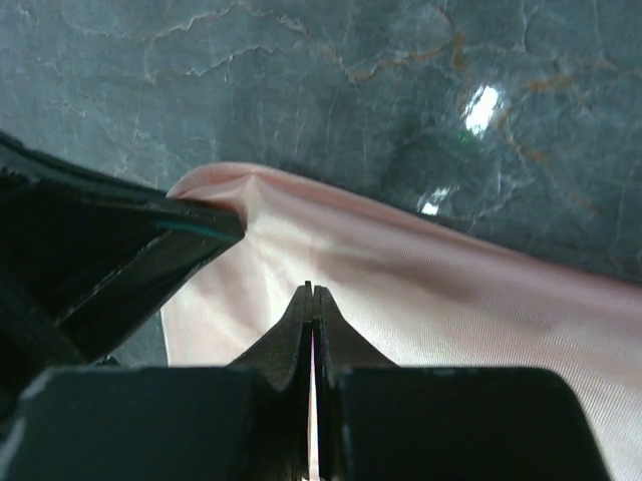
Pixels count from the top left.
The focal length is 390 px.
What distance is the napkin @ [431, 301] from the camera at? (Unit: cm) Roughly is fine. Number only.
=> 14
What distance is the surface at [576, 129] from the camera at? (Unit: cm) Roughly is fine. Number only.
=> 10
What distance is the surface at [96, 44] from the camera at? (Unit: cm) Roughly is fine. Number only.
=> 24
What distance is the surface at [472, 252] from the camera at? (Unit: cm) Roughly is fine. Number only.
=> 13
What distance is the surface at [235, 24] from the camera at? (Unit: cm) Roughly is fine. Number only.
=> 17
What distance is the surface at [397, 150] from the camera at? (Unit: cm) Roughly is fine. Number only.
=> 14
